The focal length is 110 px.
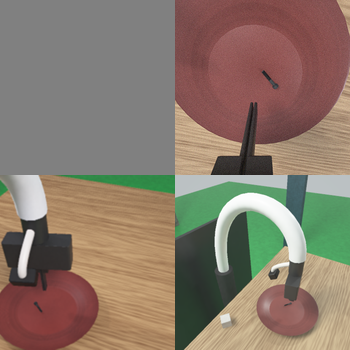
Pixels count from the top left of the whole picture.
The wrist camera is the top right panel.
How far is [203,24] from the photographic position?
0.124 metres

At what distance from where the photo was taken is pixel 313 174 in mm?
262

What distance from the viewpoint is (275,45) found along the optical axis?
136 millimetres

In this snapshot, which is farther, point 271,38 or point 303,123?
point 303,123

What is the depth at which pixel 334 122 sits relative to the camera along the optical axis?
0.190 metres

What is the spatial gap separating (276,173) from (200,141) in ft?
0.667

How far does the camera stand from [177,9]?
11.1 centimetres

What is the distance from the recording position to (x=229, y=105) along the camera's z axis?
179 millimetres

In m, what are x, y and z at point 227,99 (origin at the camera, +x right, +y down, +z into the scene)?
(-0.056, 0.019, 0.173)

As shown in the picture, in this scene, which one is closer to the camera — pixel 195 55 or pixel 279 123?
pixel 195 55

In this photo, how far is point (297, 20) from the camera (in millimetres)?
118

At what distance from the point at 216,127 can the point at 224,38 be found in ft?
0.461

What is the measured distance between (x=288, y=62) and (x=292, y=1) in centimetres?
6.5

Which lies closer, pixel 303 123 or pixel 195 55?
pixel 195 55

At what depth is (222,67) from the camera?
15.1 centimetres

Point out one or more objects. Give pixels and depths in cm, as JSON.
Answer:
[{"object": "plate", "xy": [250, 45], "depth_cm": 13.7}, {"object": "bolt", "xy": [270, 80], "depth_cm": 15.0}]

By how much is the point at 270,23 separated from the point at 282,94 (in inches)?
3.86

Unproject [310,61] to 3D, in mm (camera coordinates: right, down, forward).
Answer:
(64, -35, 138)
